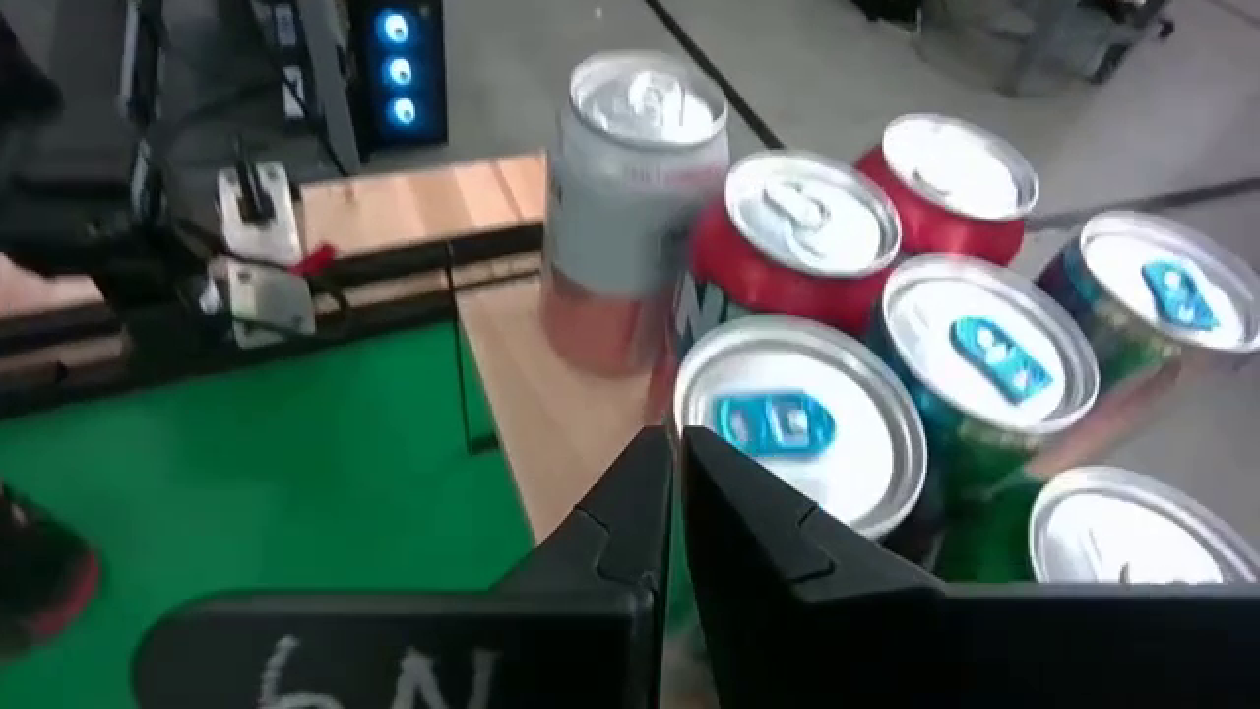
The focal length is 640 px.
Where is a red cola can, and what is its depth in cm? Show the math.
Position in the image: (955, 178)
Edge pixels: (859, 161), (1024, 216)
Size in the image = √((1024 - 859)² + (216 - 161)²) = 174 px
Physical size ≈ 5.4 cm
Depth = focal length · physical size / size in the image = 640 · 5.4 / 174 = 19.9 cm
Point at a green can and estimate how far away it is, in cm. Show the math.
Position in the image: (981, 343)
Edge pixels: (937, 254), (1032, 456)
Size in the image = √((1032 - 937)² + (456 - 254)²) = 223 px
Physical size ≈ 5.4 cm
Depth = focal length · physical size / size in the image = 640 · 5.4 / 223 = 15.5 cm
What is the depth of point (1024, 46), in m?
2.66
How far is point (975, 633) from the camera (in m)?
0.04
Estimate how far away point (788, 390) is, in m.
0.13
